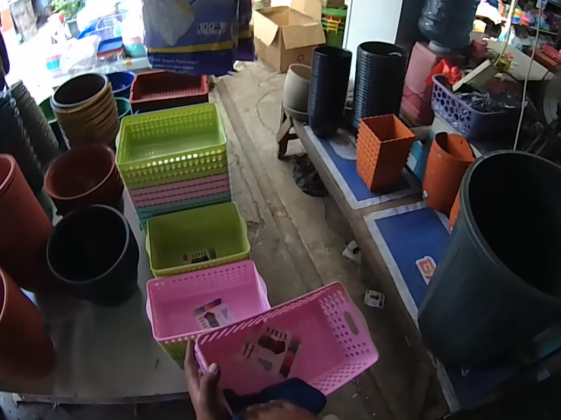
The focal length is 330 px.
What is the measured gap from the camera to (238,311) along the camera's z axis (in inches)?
33.21

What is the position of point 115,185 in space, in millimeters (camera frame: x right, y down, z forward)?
(-628, -81, 1154)

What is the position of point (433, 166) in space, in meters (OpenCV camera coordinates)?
(0.605, -0.159, 1.208)

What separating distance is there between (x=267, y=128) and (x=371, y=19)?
4.114 feet

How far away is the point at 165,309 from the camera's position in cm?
79.6

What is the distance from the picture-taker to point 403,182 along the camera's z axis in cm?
149.0

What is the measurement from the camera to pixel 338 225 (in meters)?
2.00

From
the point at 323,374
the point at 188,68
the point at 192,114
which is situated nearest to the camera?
the point at 188,68

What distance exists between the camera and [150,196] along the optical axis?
32.96 inches

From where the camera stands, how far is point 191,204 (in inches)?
35.33

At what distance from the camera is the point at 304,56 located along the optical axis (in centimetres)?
306.3

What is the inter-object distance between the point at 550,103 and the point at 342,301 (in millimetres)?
1230

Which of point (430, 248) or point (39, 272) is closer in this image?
point (39, 272)

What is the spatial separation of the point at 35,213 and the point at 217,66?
2.723 feet

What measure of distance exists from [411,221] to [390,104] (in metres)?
0.53

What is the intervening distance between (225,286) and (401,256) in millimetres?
766

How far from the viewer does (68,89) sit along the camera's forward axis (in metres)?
1.09

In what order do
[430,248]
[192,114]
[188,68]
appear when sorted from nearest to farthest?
[188,68] → [192,114] → [430,248]

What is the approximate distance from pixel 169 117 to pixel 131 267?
52.9cm

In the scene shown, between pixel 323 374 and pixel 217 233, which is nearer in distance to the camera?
pixel 323 374

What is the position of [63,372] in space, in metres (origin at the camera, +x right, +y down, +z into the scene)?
(-0.716, 0.572, 0.843)

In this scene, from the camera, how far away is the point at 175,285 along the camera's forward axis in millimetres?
797
